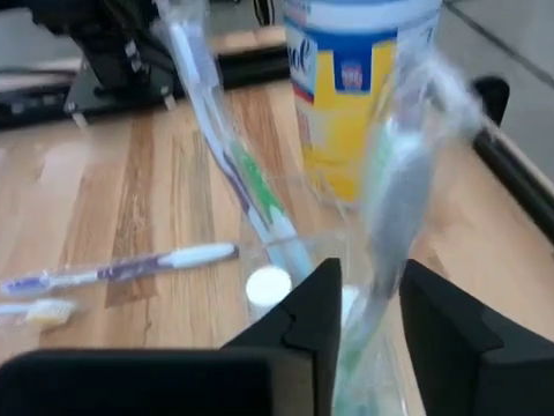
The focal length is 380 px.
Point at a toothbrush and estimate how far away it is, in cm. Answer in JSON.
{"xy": [36, 284], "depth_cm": 29.6}
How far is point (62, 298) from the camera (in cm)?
29.5
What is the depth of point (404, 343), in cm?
25.7
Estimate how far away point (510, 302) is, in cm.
27.7
